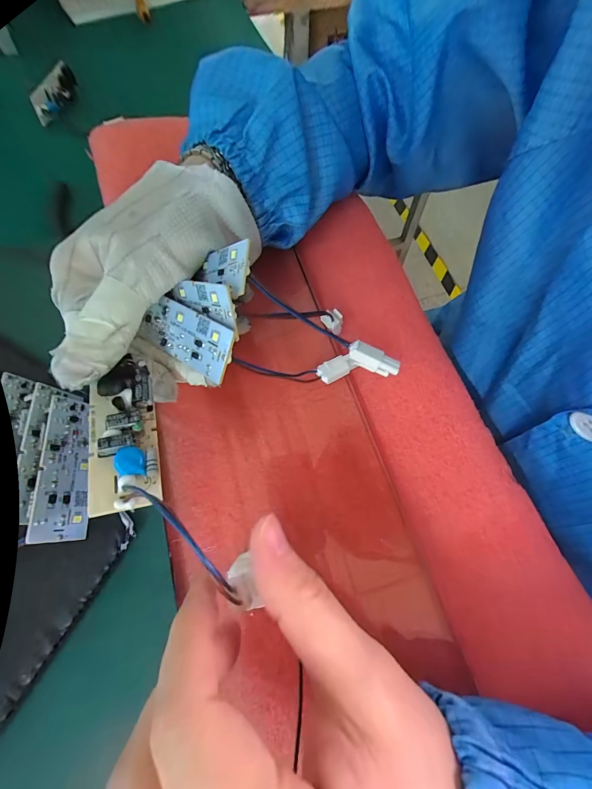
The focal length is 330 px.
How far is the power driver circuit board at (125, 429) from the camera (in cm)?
13.1
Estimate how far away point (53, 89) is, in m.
0.33
